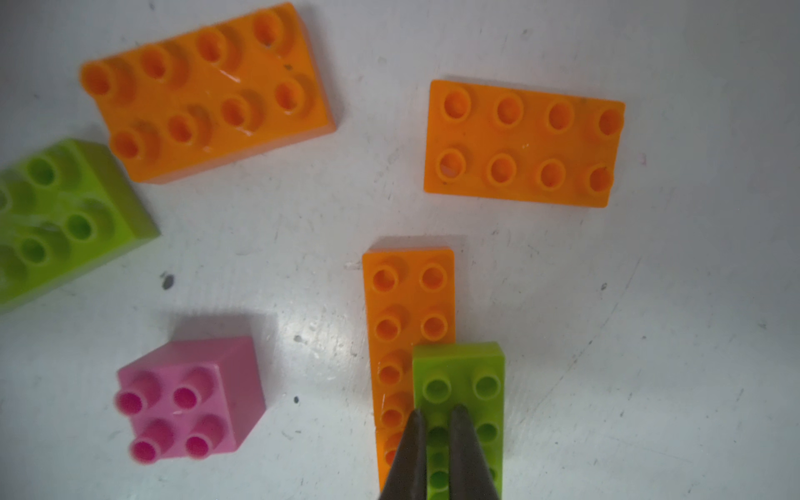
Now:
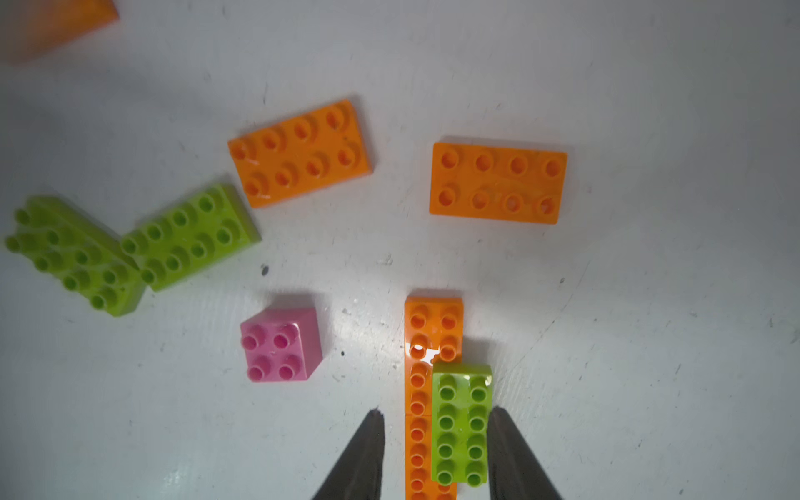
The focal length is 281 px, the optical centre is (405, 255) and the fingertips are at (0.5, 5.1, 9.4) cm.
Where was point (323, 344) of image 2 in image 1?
[267, 388]
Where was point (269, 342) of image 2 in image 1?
[166, 400]
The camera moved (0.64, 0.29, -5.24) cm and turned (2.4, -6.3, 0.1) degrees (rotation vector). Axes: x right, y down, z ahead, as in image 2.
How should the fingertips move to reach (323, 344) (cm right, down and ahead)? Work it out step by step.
Same point in image 1: (267, 388)
Lens distortion: small
Without the rotation = (267, 388) rotated by (-2.4, 6.3, -0.1) degrees = (301, 396)
Shift in y = 396 - 344 = 52 px
Pixels from centre = 396 - 255 = 141 px
Depth = (focal length * move down - pixels from centre * move ahead) / shift = (281 * 0.29 - 141 * (-5.24)) / 52 = (81.49 - (-738.84)) / 52 = 820.33 / 52 = 15.8 cm
Right of the camera ≈ -4.6 cm
Down from the camera ≈ 4.7 cm
From the fingertips = (right, down, depth) - fingertips = (-4.6, 4.7, 15.8) - (0.5, 5.1, 9.4) = (-5.1, -0.4, 6.4) cm
If I closed now, would that point be between the fingertips? no
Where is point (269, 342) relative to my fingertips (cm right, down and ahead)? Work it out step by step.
Same point in image 1: (166, 400)
Lens distortion: small
Without the rotation = (166, 400) rotated by (-2.4, 6.3, -0.1) degrees = (211, 403)
Shift in y = 403 - 342 = 61 px
Pixels from centre = 403 - 255 = 148 px
Depth = (focal length * move down - pixels from centre * move ahead) / shift = (281 * 0.29 - 148 * (-5.24)) / 61 = (81.49 - (-775.52)) / 61 = 857.01 / 61 = 14.0 cm
Right of the camera ≈ -6.9 cm
Down from the camera ≈ 4.1 cm
From the fingertips = (right, down, depth) - fingertips = (-6.9, 4.1, 14.0) - (0.5, 5.1, 9.4) = (-7.4, -1.0, 4.6) cm
If I closed now, would that point be between the fingertips? no
